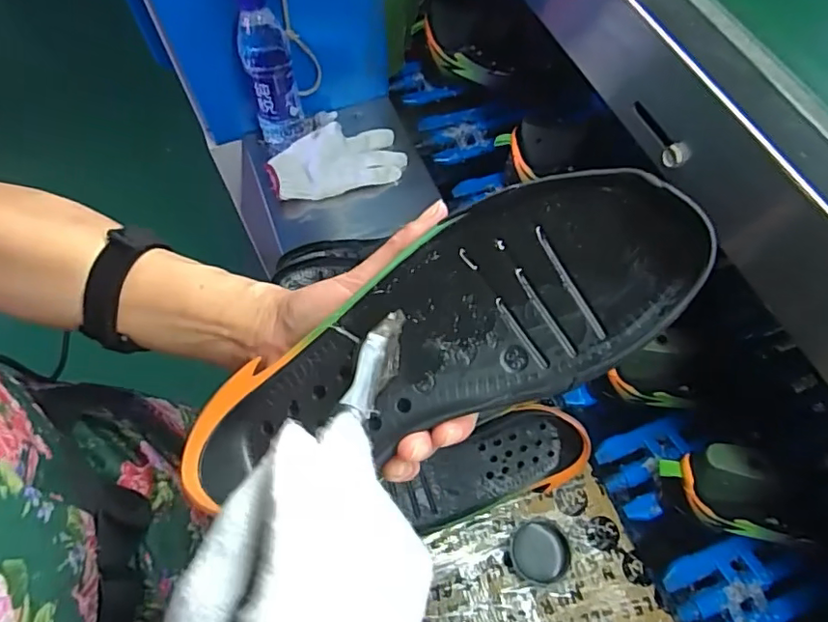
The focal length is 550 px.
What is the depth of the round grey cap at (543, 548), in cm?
55.9
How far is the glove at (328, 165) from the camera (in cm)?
77.6
